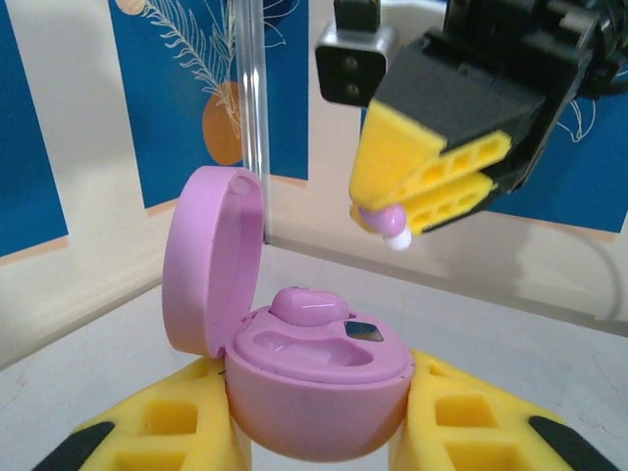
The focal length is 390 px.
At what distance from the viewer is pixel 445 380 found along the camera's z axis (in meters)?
0.073

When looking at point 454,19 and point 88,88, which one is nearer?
point 454,19

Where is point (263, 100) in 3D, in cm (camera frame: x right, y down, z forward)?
(-10.4, -27.3, 78.3)

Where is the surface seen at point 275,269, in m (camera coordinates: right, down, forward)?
(-0.072, 0.063, 0.710)

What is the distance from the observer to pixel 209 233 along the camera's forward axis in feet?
0.207

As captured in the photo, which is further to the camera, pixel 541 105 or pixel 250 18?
pixel 250 18

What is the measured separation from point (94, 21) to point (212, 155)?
28.5 cm

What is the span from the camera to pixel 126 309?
58.9 cm

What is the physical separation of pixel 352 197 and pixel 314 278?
0.535 m

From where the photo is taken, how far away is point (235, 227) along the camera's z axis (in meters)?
0.100

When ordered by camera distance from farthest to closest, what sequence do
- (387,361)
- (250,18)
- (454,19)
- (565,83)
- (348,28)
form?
(250,18) → (348,28) → (454,19) → (565,83) → (387,361)

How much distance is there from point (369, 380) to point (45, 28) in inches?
23.17

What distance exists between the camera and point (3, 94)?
440mm

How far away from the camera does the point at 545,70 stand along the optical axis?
0.141 meters

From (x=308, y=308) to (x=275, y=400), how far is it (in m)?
0.029

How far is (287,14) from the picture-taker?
0.700 meters

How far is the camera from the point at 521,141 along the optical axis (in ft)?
0.553

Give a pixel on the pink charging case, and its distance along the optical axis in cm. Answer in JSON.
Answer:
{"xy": [314, 393], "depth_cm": 6.2}
